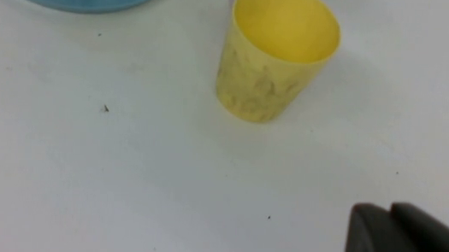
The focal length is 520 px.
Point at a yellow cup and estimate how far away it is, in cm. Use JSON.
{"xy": [283, 35], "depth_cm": 39.8}
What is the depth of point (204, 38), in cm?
44.8
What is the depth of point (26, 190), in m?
0.33
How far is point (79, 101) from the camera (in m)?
0.38
